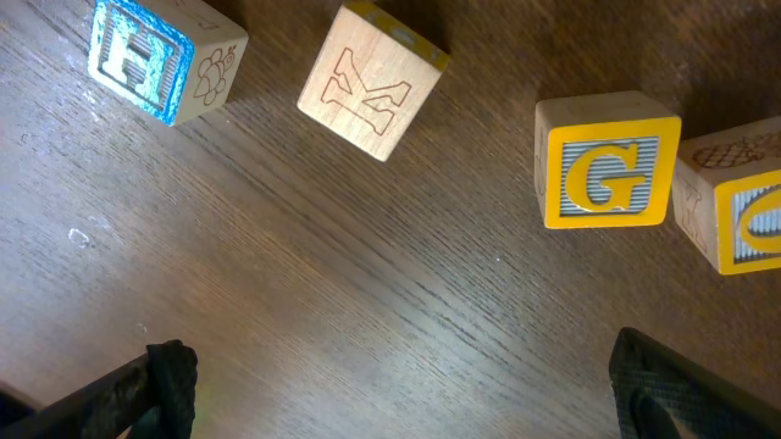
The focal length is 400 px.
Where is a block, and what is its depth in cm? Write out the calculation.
Pixel: (378, 68)
Opposite edges: (322, 48), (418, 109)
Span in pixels = √((418 − 322)² + (109 − 48)²) = 114 px
Actual span ≈ 3.0 cm
Distance = focal length × actual span / span in pixels = 400 × 3.0 / 114 = 10.5 cm
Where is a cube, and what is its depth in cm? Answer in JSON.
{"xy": [605, 134], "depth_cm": 10.0}
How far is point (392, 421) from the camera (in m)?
0.224
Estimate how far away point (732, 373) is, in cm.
16.2
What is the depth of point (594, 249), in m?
0.147
